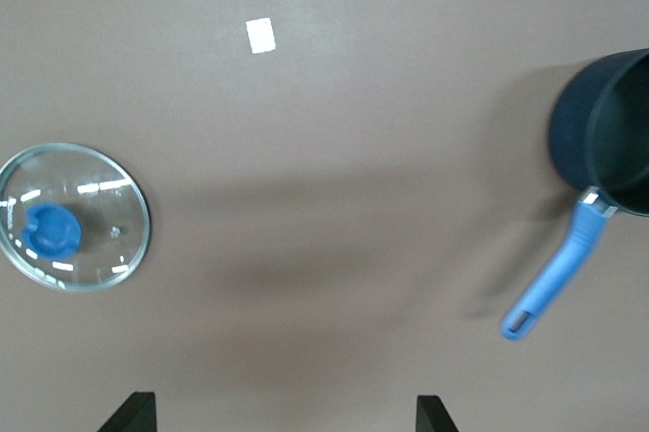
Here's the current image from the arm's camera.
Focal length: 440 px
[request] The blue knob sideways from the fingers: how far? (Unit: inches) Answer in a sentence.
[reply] The side-to-side move that centers the gripper on the blue knob is 10.4 inches to the left.
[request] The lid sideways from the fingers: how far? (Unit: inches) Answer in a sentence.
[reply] The side-to-side move that centers the gripper on the lid is 9.5 inches to the left.
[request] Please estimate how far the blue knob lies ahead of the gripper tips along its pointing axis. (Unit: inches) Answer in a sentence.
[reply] In the gripper's forward direction, the gap from the tips to the blue knob measures 11.5 inches.
